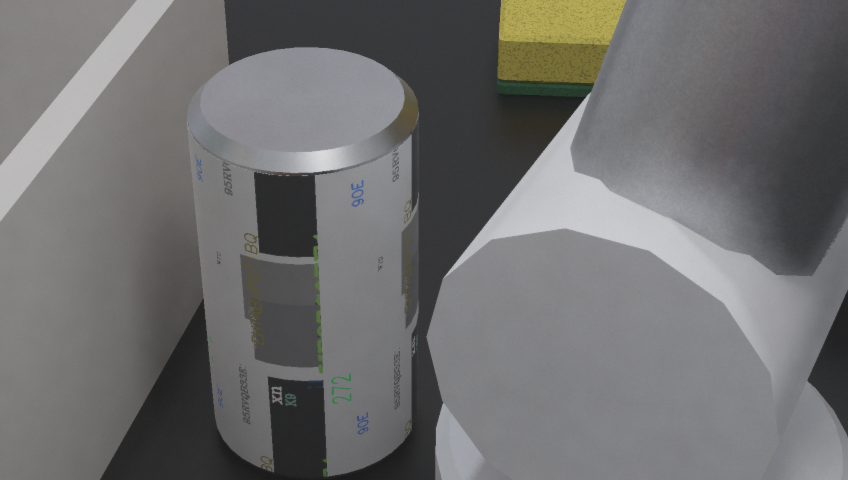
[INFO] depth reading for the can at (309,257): 450 millimetres
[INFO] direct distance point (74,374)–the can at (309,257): 82 millimetres
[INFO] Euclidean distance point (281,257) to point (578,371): 96 millimetres
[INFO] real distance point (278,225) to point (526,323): 82 millimetres
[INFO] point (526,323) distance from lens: 401 millimetres
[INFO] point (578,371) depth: 402 millimetres
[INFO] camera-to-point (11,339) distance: 428 millimetres
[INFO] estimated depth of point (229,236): 454 millimetres
